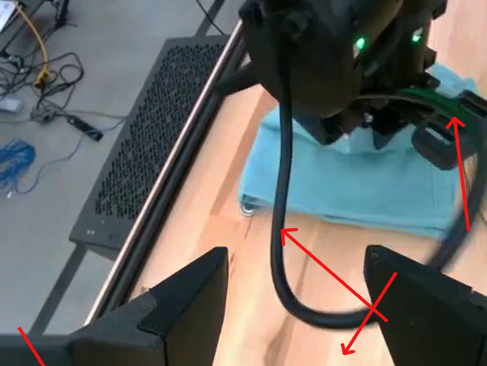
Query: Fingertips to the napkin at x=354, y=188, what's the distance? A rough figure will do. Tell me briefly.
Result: Something like 29 cm.
